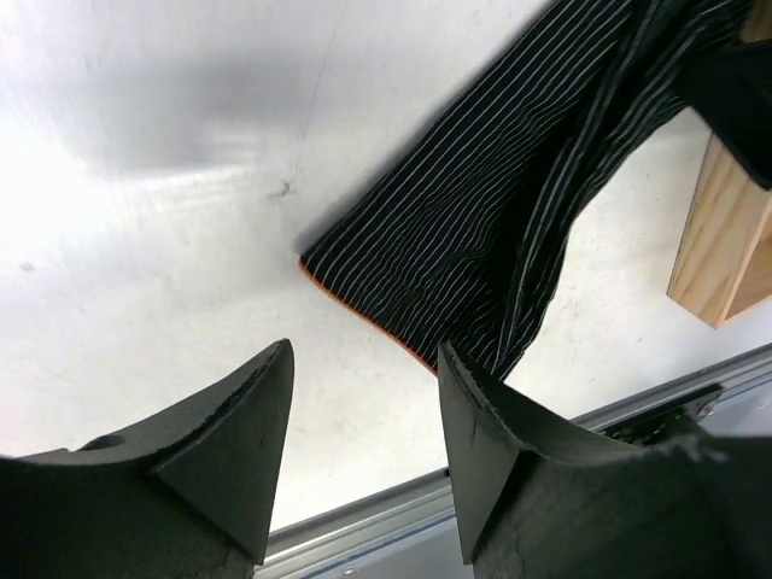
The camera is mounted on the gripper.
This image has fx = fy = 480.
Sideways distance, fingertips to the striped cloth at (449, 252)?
right by 3.9 centimeters
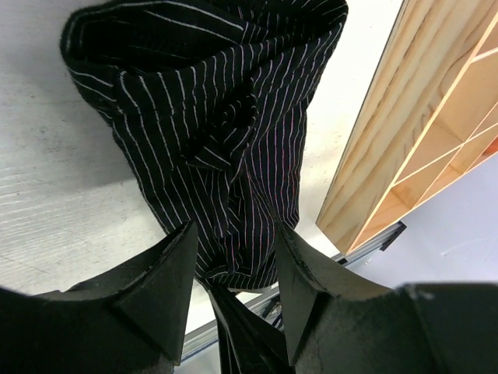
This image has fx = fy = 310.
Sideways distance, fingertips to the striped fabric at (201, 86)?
left by 1.3 centimeters
